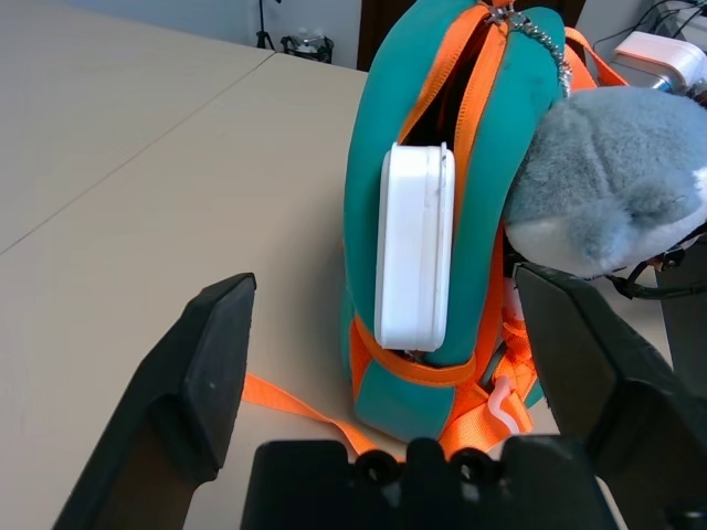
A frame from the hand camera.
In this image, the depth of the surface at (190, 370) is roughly 8.1 cm.
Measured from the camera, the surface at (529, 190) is 16.9 cm away.
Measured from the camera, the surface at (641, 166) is 14.4 cm away.
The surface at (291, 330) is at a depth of 36.8 cm.
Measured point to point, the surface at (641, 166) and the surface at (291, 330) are 28.2 cm apart.
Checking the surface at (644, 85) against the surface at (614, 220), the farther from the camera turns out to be the surface at (644, 85).
